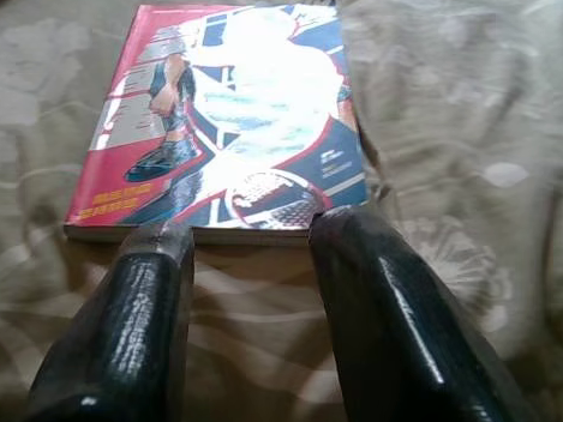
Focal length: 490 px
less depth (the surface at [255, 144] vs the surface at [69, 72]) = surface at [255, 144]
camera-to-surface at [186, 5] distance (cm) = 37
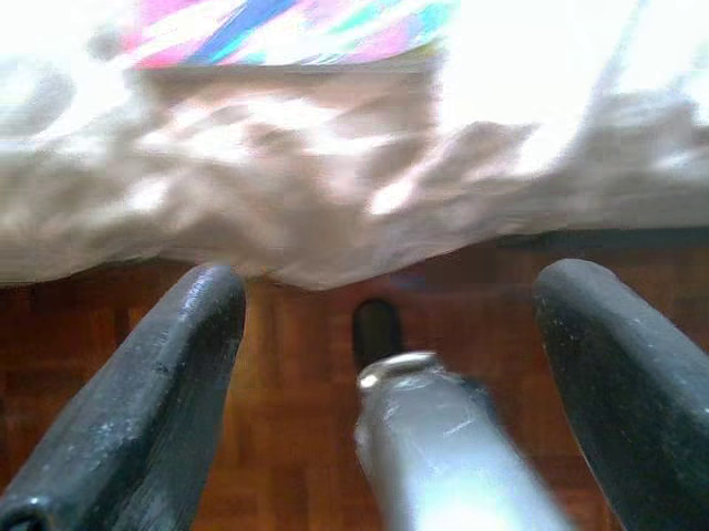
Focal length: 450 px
less depth (the surface at [573, 298] vs the surface at [227, 202]) = surface at [573, 298]
camera-to-surface at [583, 266] distance (cm) = 9
